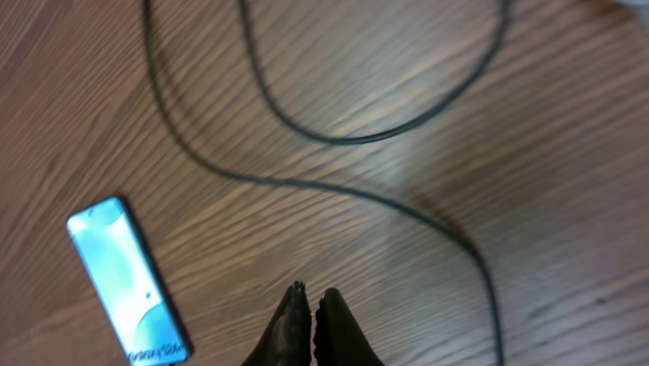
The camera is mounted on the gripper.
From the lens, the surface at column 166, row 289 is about 11.7 in away.
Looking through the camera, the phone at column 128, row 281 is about 11.7 in away.
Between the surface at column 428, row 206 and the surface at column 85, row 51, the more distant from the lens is the surface at column 85, row 51.
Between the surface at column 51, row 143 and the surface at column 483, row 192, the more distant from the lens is the surface at column 51, row 143.
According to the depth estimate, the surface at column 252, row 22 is 9.0 in from the camera.
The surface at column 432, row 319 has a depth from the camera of 9.0 in.
